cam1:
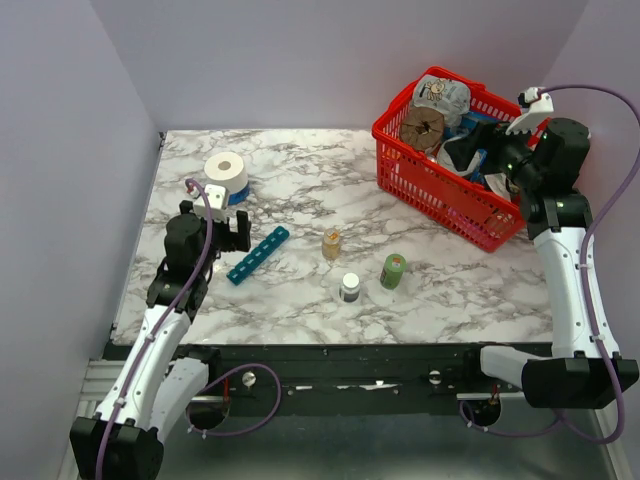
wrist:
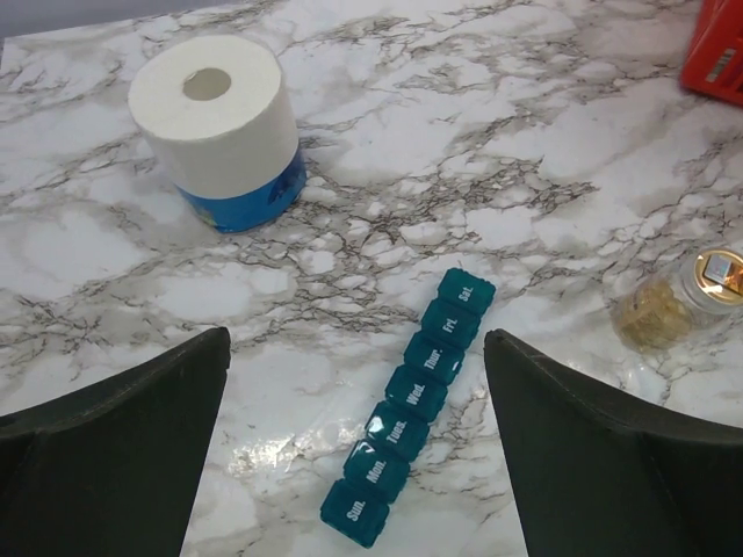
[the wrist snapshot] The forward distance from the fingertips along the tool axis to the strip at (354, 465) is 0.7 inches.
